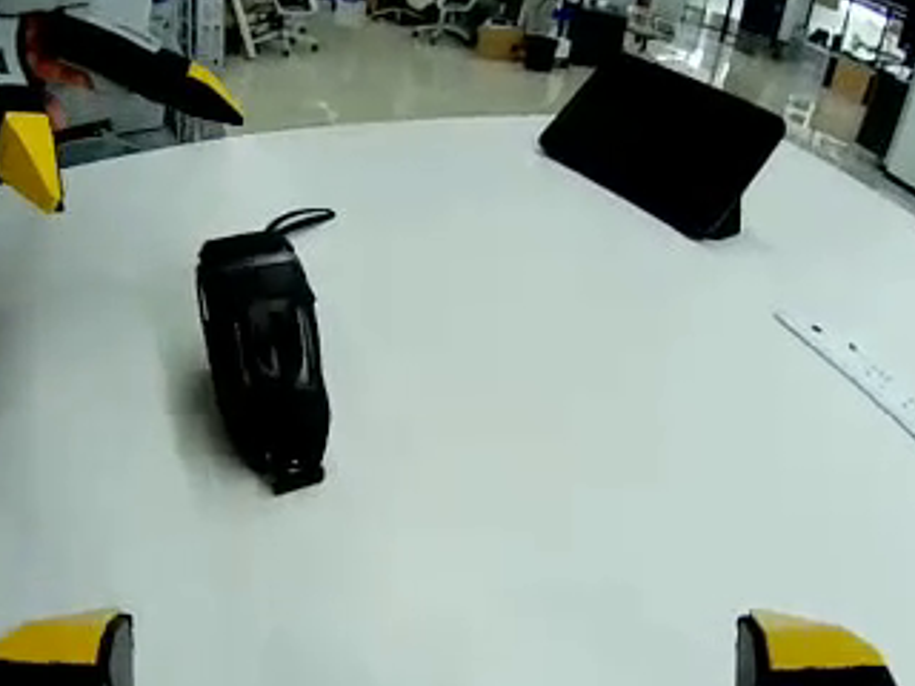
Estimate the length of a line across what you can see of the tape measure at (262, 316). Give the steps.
True size ≈ 10.7 cm
Edge pixels: (261, 475), (264, 229)
Apparent size = √((264 - 261)² + (475 - 229)²) = 246 px
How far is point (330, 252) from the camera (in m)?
0.417
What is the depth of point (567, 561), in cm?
23.6
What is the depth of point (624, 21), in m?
4.465
